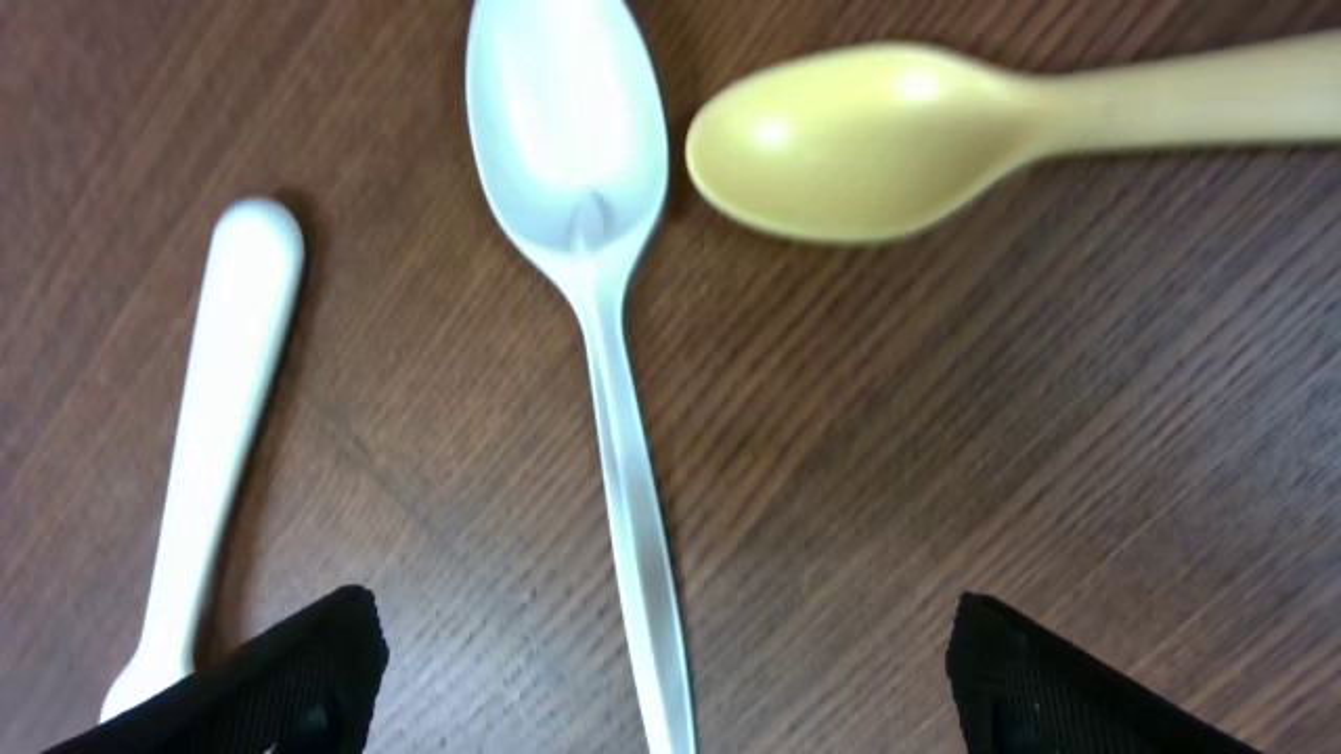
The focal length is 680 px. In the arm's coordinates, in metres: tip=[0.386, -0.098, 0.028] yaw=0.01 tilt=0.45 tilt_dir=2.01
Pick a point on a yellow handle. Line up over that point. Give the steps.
Yellow handle: pixel (1245, 95)
Going straight down, the gripper lands at: (704, 548)
Offset right in the image ≈ 0.089 m
Offset up in the image ≈ 0.080 m
Image right, in the arm's axes = (cos(yaw), sin(yaw)) = (cos(0.01), sin(0.01)) = (1.000, 0.010)
Image up, in the arm's axes = (-sin(yaw), cos(yaw)) = (-0.010, 1.000)
Move = offset right × image right + offset up × image up = 0.089 × (1.000, 0.010) + 0.080 × (-0.010, 1.000) = (0.088, 0.081) m
New position = tip + move = (0.386, -0.098) + (0.088, 0.081) = (0.474, -0.017) m
Length of the move = √(0.088² + 0.081²) = 0.120 m
Lined up to begin with (within 0.02 m)? 0.120 ≥ 0.02, so no
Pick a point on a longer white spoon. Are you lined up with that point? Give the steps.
Longer white spoon: pixel (254, 269)
Going straight down, the gripper lands at: (704, 548)
Offset right in the image ≈ -0.099 m
Offset up in the image ≈ 0.057 m
Image right, in the arm's axes = (cos(yaw), sin(yaw)) = (cos(0.01), sin(0.01)) = (1.000, 0.010)
Image up, in the arm's axes = (-sin(yaw), cos(yaw)) = (-0.010, 1.000)
Move = offset right × image right + offset up × image up = -0.099 × (1.000, 0.010) + 0.057 × (-0.010, 1.000) = (-0.100, 0.056) m
New position = tip + move = (0.386, -0.098) + (-0.100, 0.056) = (0.286, -0.042) m
Length of the move = √((-0.100)² + 0.056²) = 0.115 m
Lined up (within 0.02 m)? 0.115 ≥ 0.02, so no
